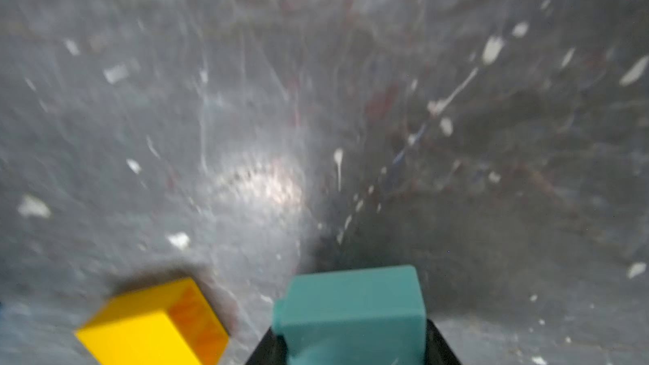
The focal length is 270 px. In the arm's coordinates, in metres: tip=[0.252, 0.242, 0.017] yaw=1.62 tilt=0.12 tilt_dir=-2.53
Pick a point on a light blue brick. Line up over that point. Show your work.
Light blue brick: pixel (353, 311)
Where the gripper would land: (359, 330)
Gap right in the image: about -0.001 m
Gap up in the image: about 0.020 m
Image right, in the arm's axes = (cos(yaw), sin(yaw)) = (cos(1.62), sin(1.62)) = (-0.049, 0.999)
Image up, in the arm's axes = (-sin(yaw), cos(yaw)) = (-0.999, -0.049)
Move = gap right * image right + gap up * image up = -0.001 * (-0.049, 0.999) + 0.020 * (-0.999, -0.049) = (-0.020, -0.002) m
Goal = tip + move = (0.252, 0.242) + (-0.020, -0.002) = (0.232, 0.240) m
Length of the move = sqrt((-0.020)^2 + (-0.002)^2) = 0.02010 m
Lined up before moving (within 0.02 m)? 0.02010 >= 0.02, so no
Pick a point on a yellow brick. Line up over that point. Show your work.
Yellow brick: pixel (151, 332)
Where the gripper would land: (359, 330)
Gap right in the image: about -0.071 m
Gap up in the image: about 0.000 m
Image right, in the arm's axes = (cos(yaw), sin(yaw)) = (cos(1.62), sin(1.62)) = (-0.049, 0.999)
Image up, in the arm's axes = (-sin(yaw), cos(yaw)) = (-0.999, -0.049)
Move = gap right * image right + gap up * image up = -0.071 * (-0.049, 0.999) + 0.000 * (-0.999, -0.049) = (0.003, -0.071) m
Goal = tip + move = (0.252, 0.242) + (0.003, -0.071) = (0.255, 0.171) m
Length of the move = sqrt(0.003^2 + (-0.071)^2) = 0.071 m
Lined up before moving (within 0.02 m)? 0.071 >= 0.02, so no
